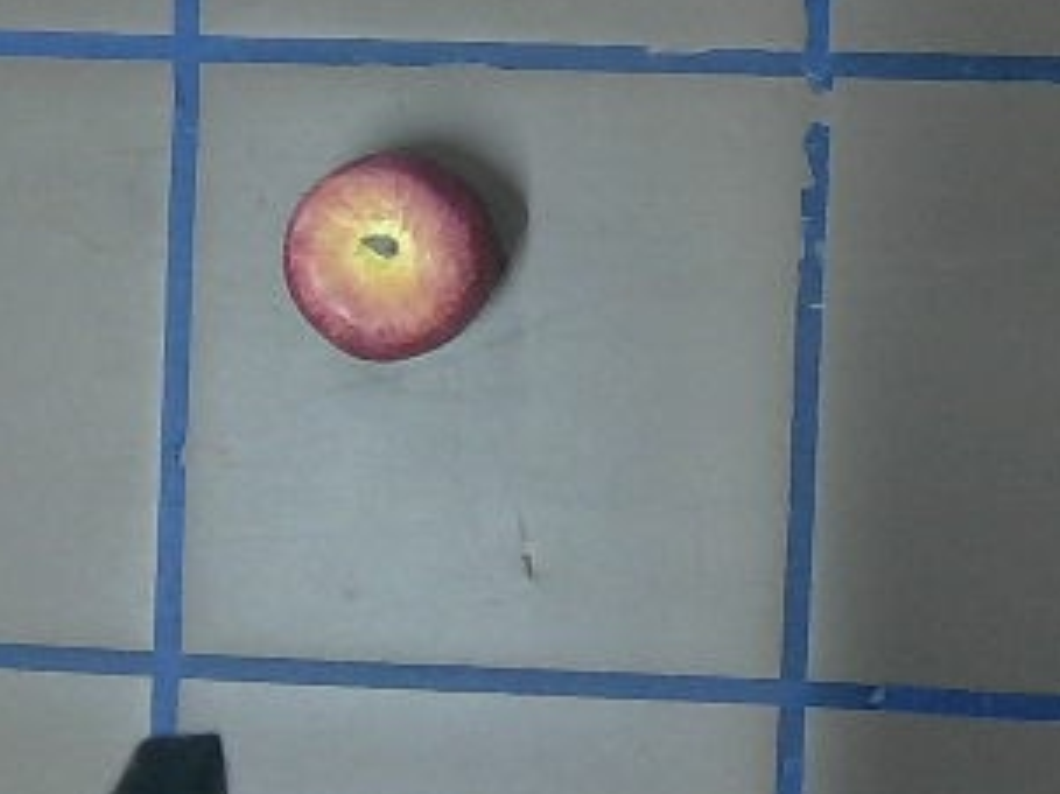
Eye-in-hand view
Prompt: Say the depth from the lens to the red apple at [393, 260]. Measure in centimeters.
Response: 55.2 centimeters

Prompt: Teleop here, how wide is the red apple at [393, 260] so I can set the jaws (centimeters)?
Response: 7.1 centimeters

